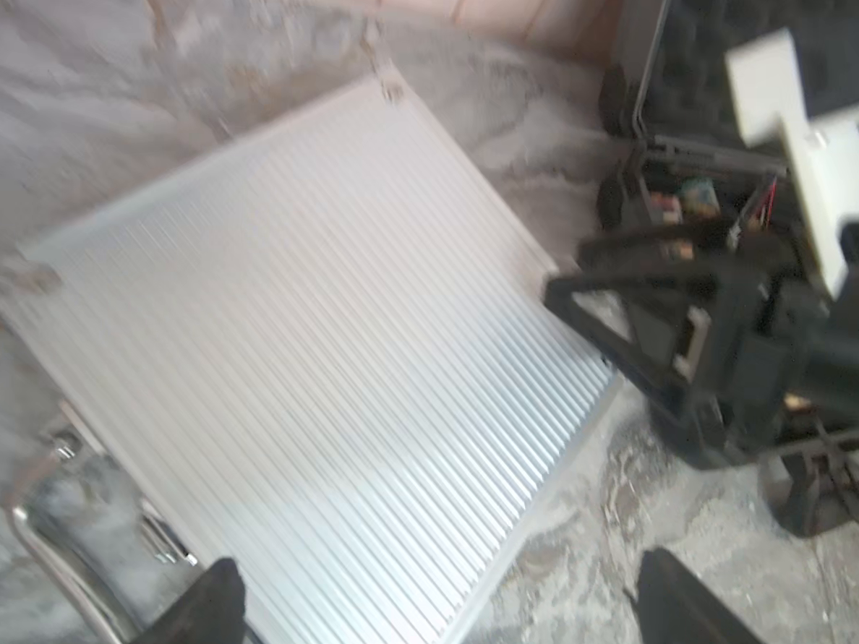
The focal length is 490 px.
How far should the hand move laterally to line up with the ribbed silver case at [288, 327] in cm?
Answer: Close to 6.2 cm left.
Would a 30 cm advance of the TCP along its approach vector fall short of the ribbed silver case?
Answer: No.
